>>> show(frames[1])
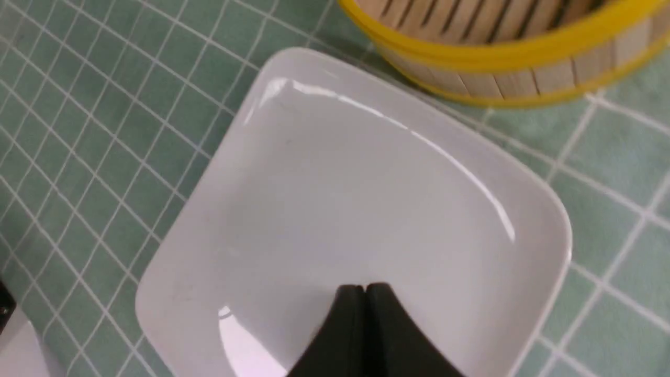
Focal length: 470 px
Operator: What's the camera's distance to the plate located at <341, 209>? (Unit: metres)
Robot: 0.333 m
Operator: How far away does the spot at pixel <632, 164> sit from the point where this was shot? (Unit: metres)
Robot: 0.256 m
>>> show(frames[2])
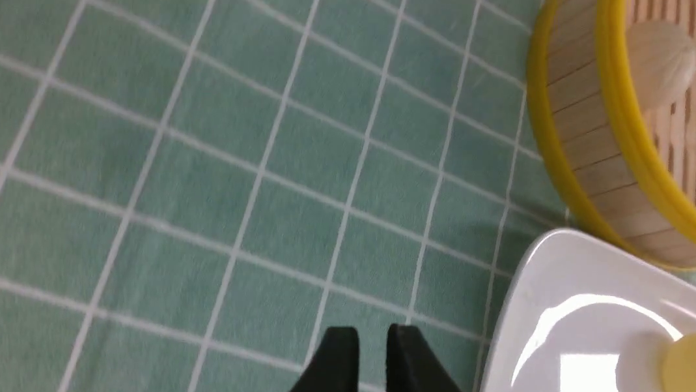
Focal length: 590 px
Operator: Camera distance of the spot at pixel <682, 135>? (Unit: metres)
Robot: 0.396 m
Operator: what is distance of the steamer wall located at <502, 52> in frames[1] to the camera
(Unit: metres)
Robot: 0.232 m
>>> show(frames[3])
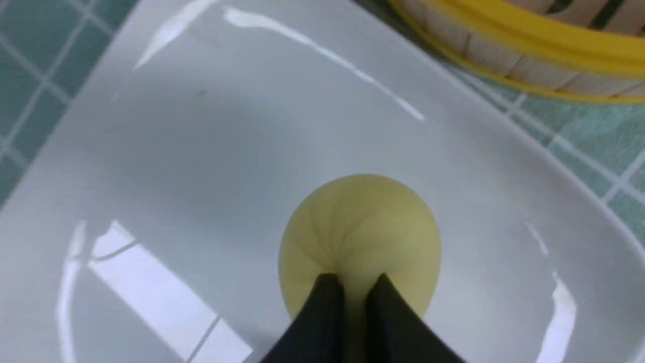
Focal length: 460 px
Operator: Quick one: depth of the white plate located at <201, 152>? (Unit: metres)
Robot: 0.228 m
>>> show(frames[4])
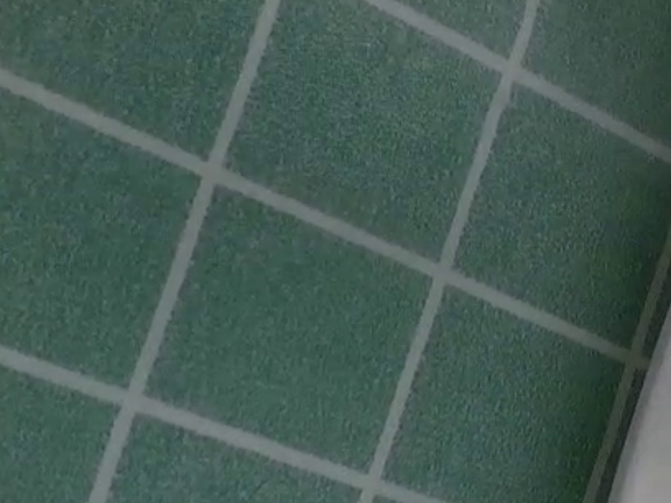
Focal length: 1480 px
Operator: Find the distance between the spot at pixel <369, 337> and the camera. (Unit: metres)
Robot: 0.257 m
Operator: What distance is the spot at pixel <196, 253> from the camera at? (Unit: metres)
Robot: 0.240 m
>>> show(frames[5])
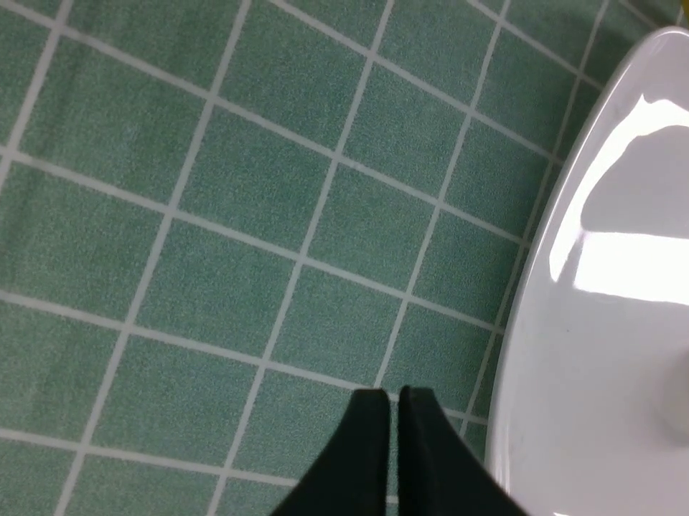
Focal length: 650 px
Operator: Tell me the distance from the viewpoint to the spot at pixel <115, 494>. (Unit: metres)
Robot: 0.209 m
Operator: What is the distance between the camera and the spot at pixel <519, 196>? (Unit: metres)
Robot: 0.276 m
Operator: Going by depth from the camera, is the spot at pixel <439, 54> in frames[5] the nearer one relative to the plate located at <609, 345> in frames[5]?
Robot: yes
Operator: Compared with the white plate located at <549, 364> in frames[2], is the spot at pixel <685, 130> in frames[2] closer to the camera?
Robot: no
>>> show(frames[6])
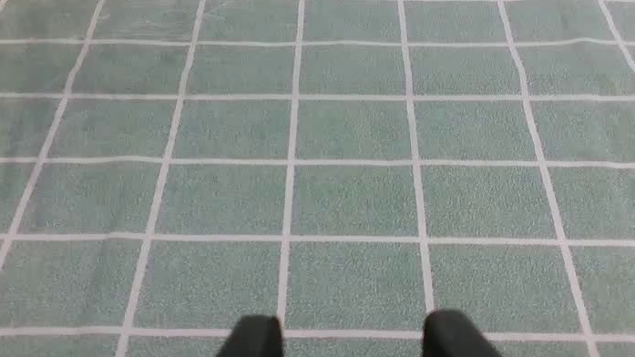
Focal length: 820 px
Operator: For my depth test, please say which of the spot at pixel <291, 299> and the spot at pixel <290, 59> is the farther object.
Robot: the spot at pixel <290, 59>
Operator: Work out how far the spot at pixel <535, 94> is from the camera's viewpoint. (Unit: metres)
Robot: 0.336 m
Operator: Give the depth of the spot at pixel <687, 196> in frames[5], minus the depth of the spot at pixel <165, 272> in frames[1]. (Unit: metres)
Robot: -0.075 m
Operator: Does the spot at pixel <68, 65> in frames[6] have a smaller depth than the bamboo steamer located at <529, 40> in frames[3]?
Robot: no
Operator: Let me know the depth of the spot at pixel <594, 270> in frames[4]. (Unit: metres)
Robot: 0.282 m
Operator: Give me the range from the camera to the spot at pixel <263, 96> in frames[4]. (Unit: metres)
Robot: 0.246 m
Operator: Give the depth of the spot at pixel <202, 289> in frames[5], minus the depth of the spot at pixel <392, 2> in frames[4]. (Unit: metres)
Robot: -0.043 m
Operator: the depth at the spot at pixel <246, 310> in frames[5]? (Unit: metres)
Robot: 0.224 m
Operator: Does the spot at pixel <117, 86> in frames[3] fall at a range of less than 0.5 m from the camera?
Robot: yes
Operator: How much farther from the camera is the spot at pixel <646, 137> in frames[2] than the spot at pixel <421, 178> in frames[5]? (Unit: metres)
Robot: 0.062 m
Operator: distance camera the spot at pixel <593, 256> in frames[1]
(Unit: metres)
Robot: 0.256 m
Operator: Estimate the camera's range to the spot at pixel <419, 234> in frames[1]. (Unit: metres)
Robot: 0.301 m
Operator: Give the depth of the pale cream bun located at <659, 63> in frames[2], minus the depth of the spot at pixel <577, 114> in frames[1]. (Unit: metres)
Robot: 0.076 m
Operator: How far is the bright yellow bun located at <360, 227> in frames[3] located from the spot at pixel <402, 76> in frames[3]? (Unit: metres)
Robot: 0.096 m
